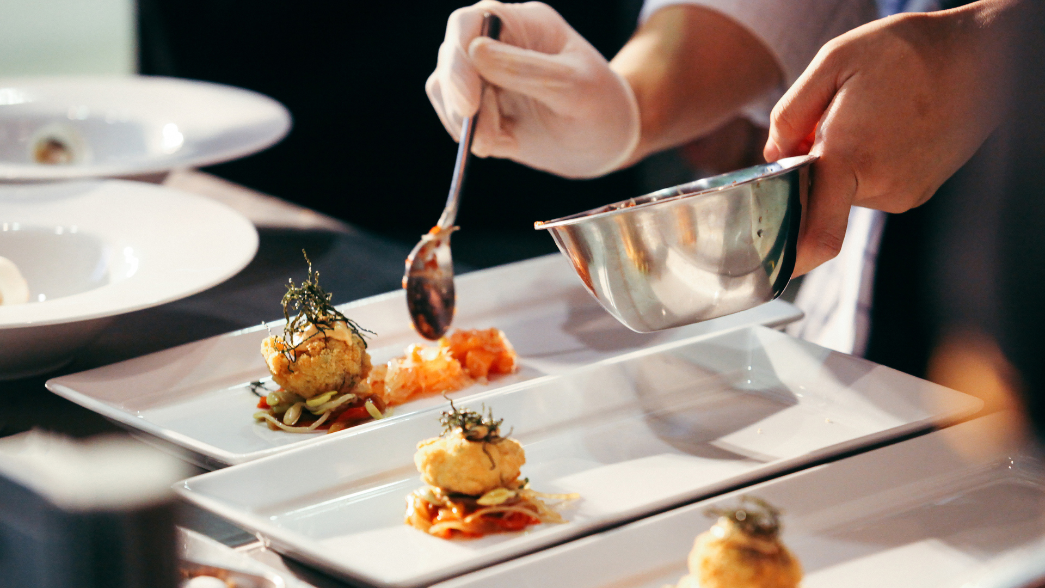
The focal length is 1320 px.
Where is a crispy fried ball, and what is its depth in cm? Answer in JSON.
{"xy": [468, 464], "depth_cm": 55.2}
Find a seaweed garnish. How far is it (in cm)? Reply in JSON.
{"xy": [312, 313], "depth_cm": 65.7}
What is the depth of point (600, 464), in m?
0.602
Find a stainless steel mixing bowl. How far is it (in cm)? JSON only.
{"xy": [691, 246], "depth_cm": 58.3}
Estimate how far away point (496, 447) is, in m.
0.559
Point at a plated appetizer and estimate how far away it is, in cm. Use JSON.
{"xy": [348, 371], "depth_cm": 65.2}
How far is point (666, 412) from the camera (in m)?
0.652
